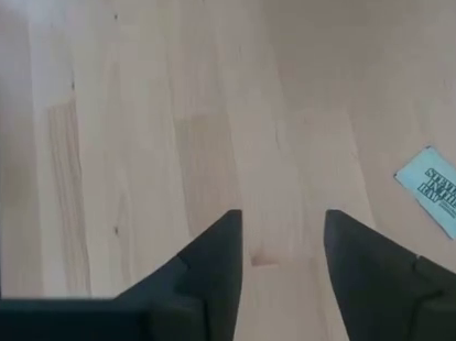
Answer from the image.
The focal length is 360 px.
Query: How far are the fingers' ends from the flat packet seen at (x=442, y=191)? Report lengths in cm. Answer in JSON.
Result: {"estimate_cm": 18.9}
